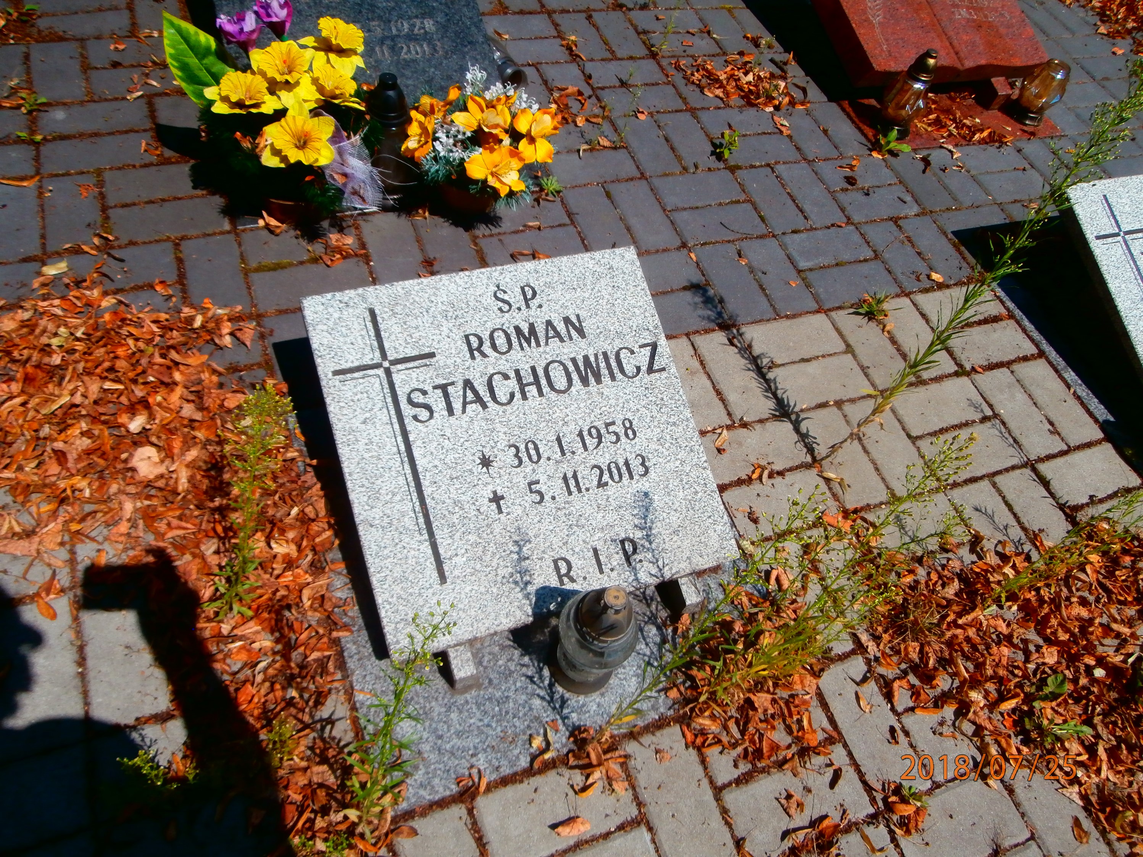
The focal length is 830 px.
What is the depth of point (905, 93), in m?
1.863
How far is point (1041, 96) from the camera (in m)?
2.018
